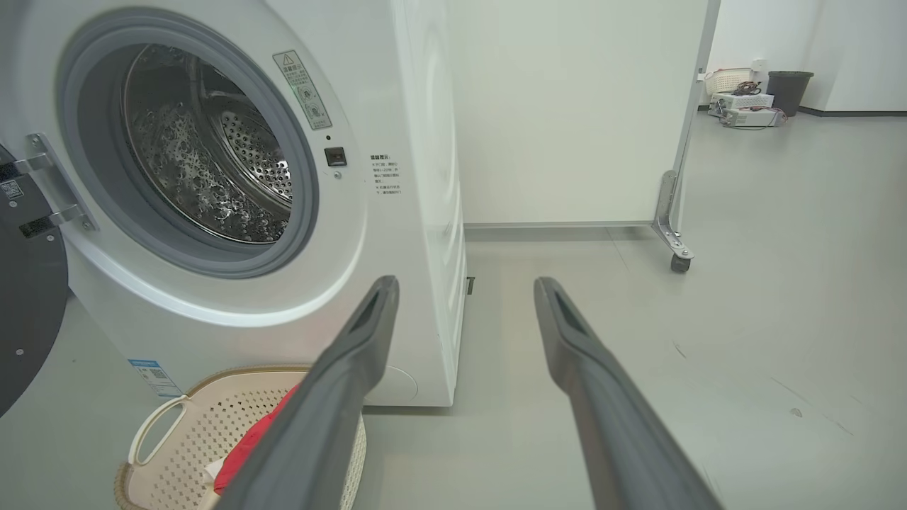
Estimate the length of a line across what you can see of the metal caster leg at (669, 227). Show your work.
Actual size ≈ 24.3 cm
Opposite edges: (661, 186), (679, 272)
Size in the image = √((679 - 661)² + (272 - 186)²) = 88 px
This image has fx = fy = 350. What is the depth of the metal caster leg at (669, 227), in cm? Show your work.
Distance = focal length × actual size / size in the image = 350 × 24.3 / 88 = 96.6 cm
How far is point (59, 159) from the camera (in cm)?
41.3
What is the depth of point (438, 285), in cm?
48.5
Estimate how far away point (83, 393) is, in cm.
69.9
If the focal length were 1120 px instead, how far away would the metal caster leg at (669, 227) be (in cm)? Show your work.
Distance = focal length × actual size / size in the image = 1120 × 24.3 / 88 = 309.3 cm
